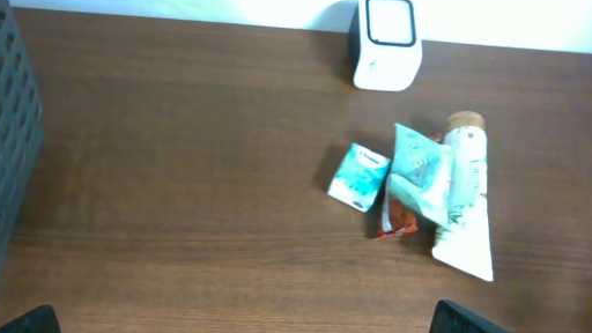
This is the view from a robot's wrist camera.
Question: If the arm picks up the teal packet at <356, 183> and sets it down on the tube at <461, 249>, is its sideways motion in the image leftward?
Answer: No

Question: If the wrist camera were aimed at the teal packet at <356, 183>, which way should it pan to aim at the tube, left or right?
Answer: Right

